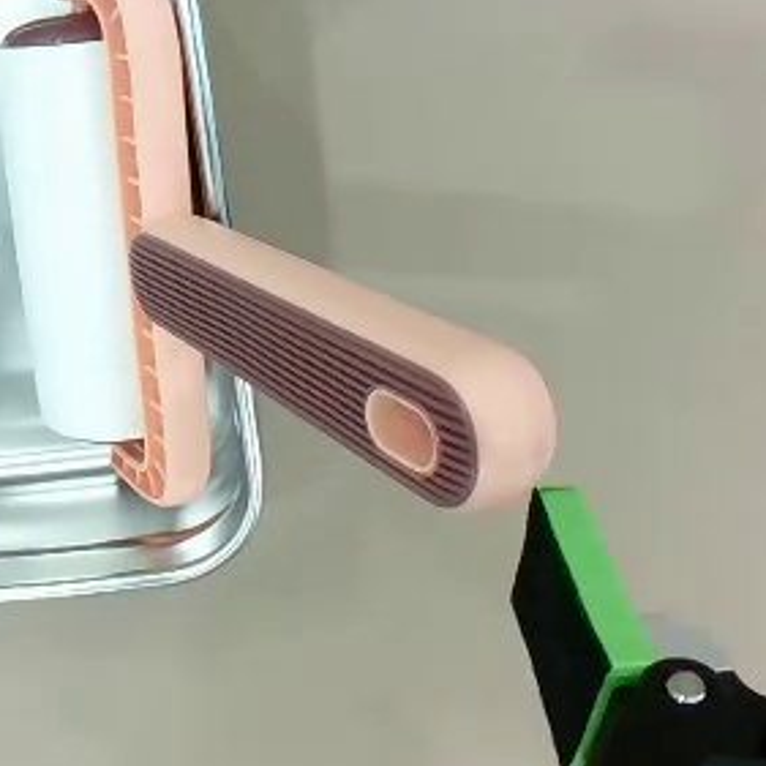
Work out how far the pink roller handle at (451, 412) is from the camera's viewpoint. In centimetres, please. 14 cm
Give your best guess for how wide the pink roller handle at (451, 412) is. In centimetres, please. 2 cm
